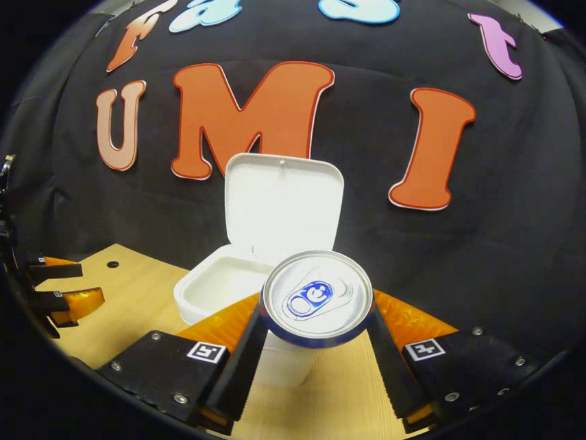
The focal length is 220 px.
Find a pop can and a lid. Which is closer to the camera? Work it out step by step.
Pop can: at (315, 296), depth ≈ 10.7 cm
Lid: at (282, 188), depth ≈ 32.8 cm
Comparison: 10.7 < 32.8
Closer to the camera: pop can
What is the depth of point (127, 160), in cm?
43.1
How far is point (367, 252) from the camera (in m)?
0.518
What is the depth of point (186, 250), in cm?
55.1
